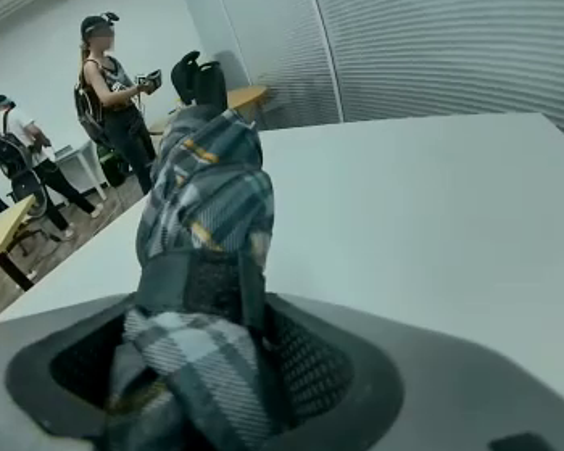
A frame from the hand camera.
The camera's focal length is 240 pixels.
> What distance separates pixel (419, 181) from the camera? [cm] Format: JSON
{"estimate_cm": 41.7}
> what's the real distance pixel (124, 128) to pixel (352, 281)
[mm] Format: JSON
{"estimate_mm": 1435}
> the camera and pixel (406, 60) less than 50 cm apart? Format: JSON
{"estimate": false}
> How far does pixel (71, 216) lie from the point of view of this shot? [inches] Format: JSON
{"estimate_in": 82.6}
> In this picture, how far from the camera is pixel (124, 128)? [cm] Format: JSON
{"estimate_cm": 114.2}
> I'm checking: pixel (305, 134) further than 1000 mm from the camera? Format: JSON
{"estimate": false}
